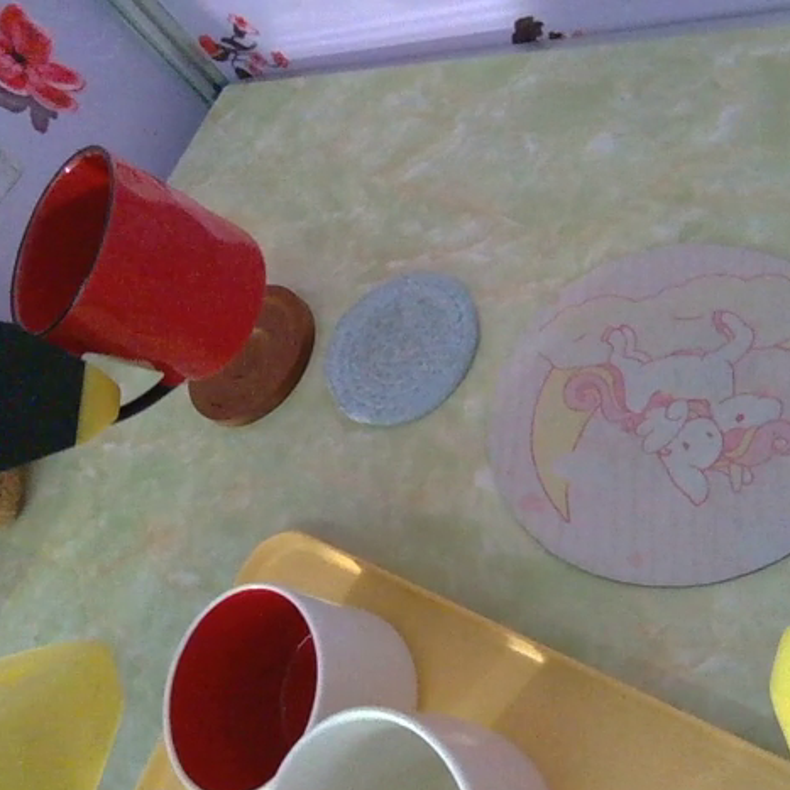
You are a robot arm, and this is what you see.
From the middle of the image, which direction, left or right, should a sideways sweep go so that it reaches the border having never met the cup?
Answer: right
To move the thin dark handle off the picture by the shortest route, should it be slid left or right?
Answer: left
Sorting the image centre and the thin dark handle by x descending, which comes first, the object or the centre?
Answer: the centre
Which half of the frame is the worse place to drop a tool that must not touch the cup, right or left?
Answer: left
